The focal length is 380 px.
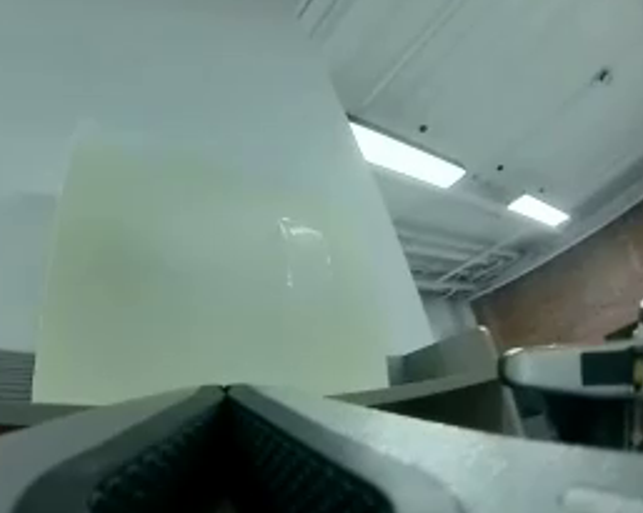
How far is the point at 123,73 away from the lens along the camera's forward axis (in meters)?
0.464

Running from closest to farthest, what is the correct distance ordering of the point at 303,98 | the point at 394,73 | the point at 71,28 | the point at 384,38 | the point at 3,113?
1. the point at 3,113
2. the point at 71,28
3. the point at 303,98
4. the point at 384,38
5. the point at 394,73

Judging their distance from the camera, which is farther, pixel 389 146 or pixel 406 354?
pixel 389 146

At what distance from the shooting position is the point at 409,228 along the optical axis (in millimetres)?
3648

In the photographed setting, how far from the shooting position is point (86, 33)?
45.3cm

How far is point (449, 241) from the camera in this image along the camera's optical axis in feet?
13.464

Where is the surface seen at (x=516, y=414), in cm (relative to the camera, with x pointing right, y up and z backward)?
(21.9, -17.4, -41.2)

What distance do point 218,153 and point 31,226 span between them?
281mm

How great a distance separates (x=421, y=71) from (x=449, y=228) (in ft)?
6.769

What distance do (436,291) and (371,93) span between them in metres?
3.580

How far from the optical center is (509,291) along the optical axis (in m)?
5.181

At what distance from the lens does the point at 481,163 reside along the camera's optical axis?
3.130 metres

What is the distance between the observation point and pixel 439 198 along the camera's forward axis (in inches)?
130.79

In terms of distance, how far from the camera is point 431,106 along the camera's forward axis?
2.366 m

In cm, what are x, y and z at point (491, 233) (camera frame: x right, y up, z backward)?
(188.7, 21.5, -423.8)

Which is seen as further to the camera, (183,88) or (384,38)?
(384,38)

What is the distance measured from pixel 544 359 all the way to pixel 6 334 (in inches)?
15.31

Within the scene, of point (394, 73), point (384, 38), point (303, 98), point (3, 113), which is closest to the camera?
point (3, 113)

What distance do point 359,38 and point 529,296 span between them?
435.7cm

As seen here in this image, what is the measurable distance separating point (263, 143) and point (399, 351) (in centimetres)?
37.1

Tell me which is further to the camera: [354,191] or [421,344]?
[354,191]

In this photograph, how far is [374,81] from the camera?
2051 millimetres

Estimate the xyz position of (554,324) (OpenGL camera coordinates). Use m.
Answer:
(2.884, -0.873, -4.623)
